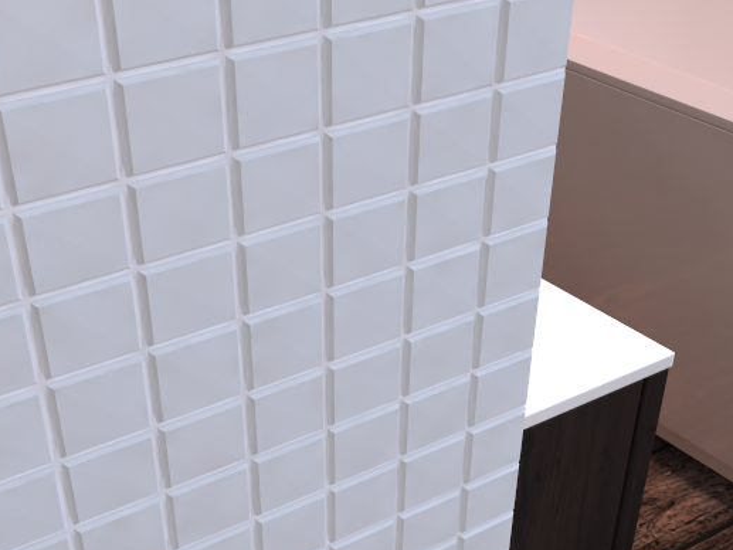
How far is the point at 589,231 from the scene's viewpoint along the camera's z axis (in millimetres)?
2050

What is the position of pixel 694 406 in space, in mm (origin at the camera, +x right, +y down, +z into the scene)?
(524, 210, 2006)

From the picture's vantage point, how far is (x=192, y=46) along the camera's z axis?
0.21 metres

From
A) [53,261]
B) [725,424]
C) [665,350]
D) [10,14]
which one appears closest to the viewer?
[10,14]

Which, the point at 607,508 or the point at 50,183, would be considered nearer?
the point at 50,183

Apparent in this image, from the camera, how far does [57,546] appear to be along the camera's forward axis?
0.25 m

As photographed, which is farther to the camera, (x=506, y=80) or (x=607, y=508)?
(x=607, y=508)

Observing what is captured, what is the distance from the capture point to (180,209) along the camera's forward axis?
225mm

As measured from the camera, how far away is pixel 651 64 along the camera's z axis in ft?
6.36

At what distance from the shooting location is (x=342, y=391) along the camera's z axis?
275 millimetres

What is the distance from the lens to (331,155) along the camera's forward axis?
0.24 m

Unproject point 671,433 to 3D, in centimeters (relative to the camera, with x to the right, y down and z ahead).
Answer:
(52, 27, 215)

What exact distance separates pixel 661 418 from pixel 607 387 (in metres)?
1.35

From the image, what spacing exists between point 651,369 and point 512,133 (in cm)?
57

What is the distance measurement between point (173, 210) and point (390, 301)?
6cm

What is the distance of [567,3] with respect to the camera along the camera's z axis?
0.26 meters

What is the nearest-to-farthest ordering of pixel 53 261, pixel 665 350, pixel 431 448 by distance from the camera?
pixel 53 261, pixel 431 448, pixel 665 350

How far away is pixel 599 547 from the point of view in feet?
2.92

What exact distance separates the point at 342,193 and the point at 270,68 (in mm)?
33

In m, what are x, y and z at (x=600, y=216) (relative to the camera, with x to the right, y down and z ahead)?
(0.37, -0.09, 2.01)

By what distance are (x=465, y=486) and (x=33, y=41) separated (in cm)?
17

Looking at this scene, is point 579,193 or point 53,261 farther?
point 579,193

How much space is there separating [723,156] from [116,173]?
5.40 feet
